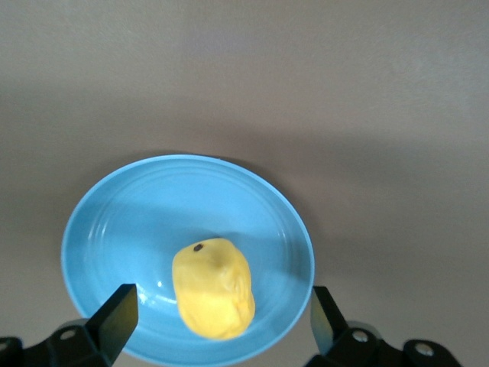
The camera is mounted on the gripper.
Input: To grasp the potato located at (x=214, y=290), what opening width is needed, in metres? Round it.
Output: 0.06 m.
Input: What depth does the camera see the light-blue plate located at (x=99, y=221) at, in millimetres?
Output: 232 mm.
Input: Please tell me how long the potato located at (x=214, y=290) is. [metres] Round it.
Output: 0.08 m.
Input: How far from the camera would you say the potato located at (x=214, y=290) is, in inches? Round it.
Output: 8 in.
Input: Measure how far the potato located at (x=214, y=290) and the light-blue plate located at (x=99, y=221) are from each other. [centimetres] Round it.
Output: 11 cm.
